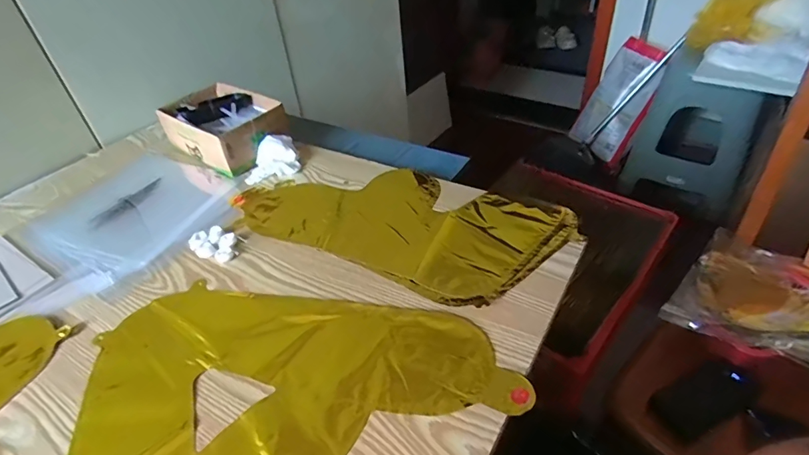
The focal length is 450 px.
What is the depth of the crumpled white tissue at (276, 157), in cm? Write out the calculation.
Endpoints: (290, 136), (246, 184)
True span ≈ 9.8 cm
Apparent span = √((290 − 246)² + (184 − 136)²) = 65 px
Depth = focal length × true span ÷ apparent span = 450 × 9.8 ÷ 65 = 67.8 cm
